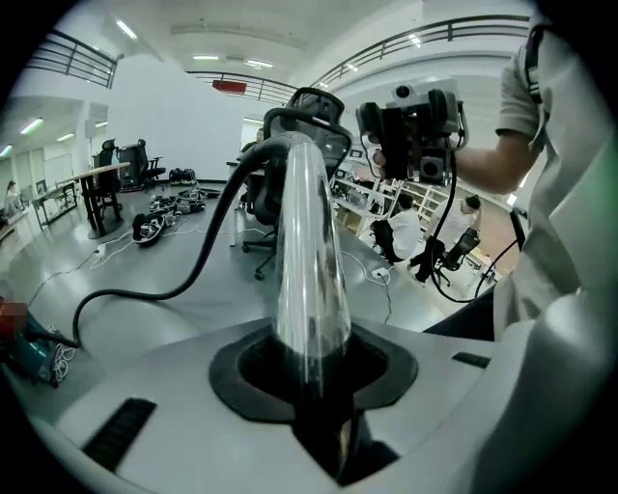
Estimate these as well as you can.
Q1. Need depth of the point at (238, 319) from the camera. (Unit: inches) A rough figure will do. Digits only.
A1. 30

Q2. Estimate, in the real 3D scene, the distance from the point at (227, 145) to the point at (230, 320). (Unit: inches) A rough figure will do. Digits only.
A2. 166

Q3. For this photo, is the point at (177, 248) or the point at (227, 145) closer to the camera?
A3. point at (177, 248)

